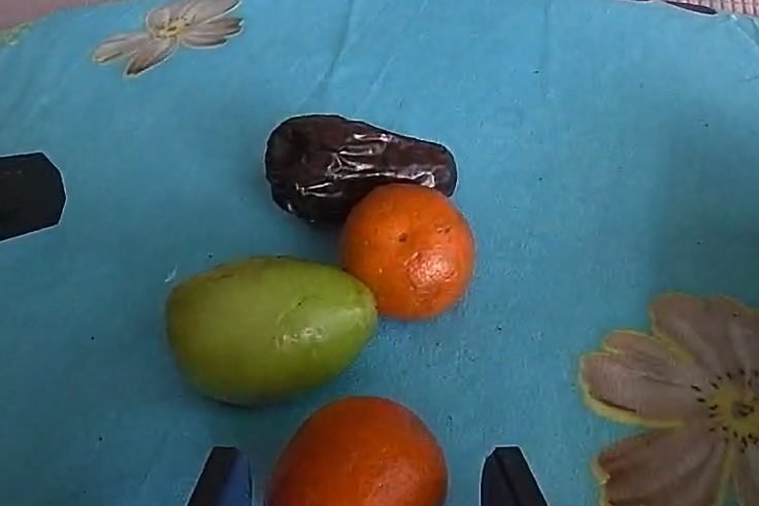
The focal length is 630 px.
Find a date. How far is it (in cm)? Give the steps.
Location: (325, 162)
Opposite edges: (265, 169), (456, 169)
Apparent size = 456 - 265 = 191 px
True size ~ 5.6 cm
Distance from the camera = focal length * true size / apparent size = 630 * 5.6 / 191 = 18.5 cm
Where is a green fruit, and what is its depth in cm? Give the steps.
Location: (257, 330)
Opposite edges: (175, 358), (370, 293)
Apparent size = sqrt((370 - 175)**2 + (358 - 293)**2) = 206 px
True size ~ 5.0 cm
Distance from the camera = focal length * true size / apparent size = 630 * 5.0 / 206 = 15.3 cm
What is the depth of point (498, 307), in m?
0.167
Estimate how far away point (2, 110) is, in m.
0.302
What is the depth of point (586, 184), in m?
0.188
